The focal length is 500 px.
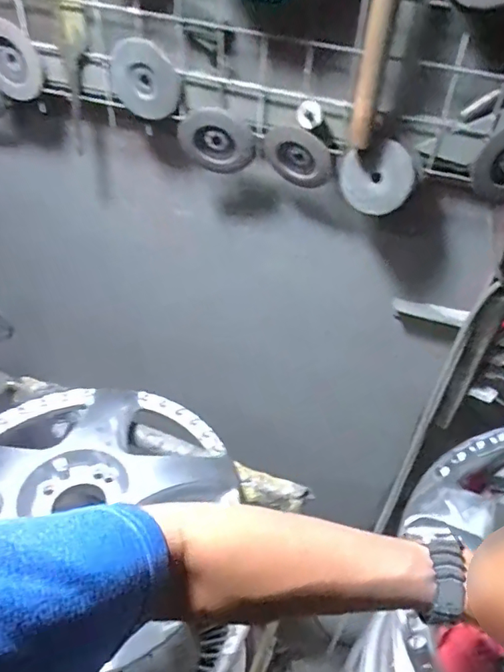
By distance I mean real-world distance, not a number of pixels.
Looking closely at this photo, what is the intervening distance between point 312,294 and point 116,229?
0.431 metres

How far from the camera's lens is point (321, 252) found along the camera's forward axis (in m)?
0.787

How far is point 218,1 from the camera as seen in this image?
621 millimetres

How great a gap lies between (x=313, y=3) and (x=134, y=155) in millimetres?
346

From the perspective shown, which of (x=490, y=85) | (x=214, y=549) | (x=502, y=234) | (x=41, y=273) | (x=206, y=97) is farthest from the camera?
(x=41, y=273)

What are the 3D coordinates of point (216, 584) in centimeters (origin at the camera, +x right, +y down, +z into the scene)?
(-2.3, 16.5, 32.2)

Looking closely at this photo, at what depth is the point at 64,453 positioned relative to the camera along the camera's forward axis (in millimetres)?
716

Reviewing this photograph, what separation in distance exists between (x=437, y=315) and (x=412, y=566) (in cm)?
50.1

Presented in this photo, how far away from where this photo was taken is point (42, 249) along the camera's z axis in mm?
1110

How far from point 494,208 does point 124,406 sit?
62.0cm

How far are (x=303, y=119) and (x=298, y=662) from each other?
1.181 m

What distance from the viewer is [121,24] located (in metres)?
0.719

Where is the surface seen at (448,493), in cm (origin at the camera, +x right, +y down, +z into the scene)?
(24.7, 19.7, 59.2)

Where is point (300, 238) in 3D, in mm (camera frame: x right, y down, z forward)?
(78, -151, 784)

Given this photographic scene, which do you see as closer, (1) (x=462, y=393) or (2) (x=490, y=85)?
(2) (x=490, y=85)

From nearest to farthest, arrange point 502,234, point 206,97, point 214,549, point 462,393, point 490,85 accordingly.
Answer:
point 214,549, point 490,85, point 502,234, point 206,97, point 462,393

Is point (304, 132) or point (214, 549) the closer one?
point (214, 549)

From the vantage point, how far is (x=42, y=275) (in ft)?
3.797

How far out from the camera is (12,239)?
1.112 m

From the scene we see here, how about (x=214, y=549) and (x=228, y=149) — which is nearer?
(x=214, y=549)

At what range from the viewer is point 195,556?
0.317 metres

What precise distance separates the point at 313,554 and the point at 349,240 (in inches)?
20.27

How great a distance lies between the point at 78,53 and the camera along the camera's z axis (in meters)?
0.728
